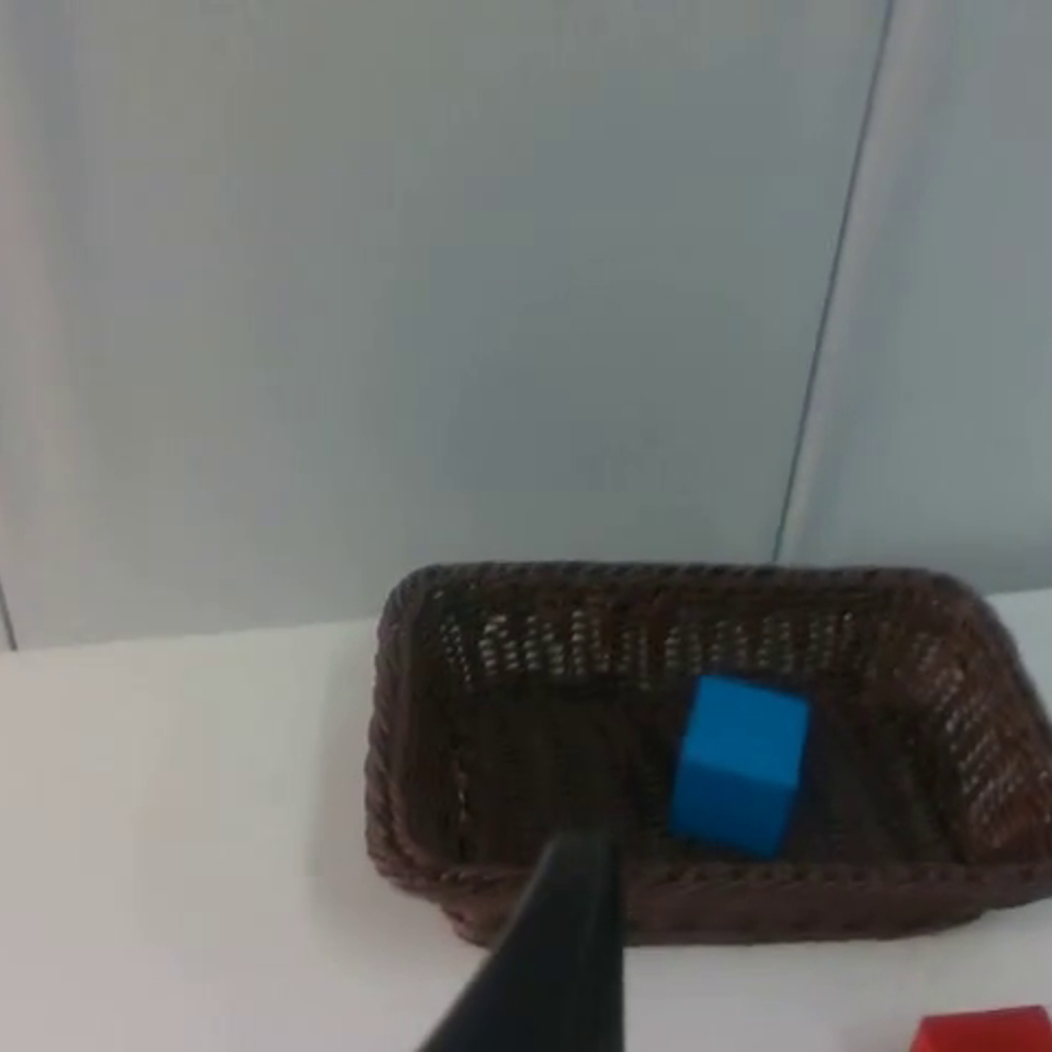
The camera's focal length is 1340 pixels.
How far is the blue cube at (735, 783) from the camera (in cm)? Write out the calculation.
Real size ≈ 6.7 cm
Edge pixels: (722, 841), (759, 688)
Size in pixels = √((759 − 722)² + (841 − 688)²) = 157 px
Depth = focal length × real size ÷ size in pixels = 1340 × 6.7 ÷ 157 = 57.2 cm
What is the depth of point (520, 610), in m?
0.64
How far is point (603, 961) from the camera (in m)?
0.09
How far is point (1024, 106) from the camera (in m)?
0.60
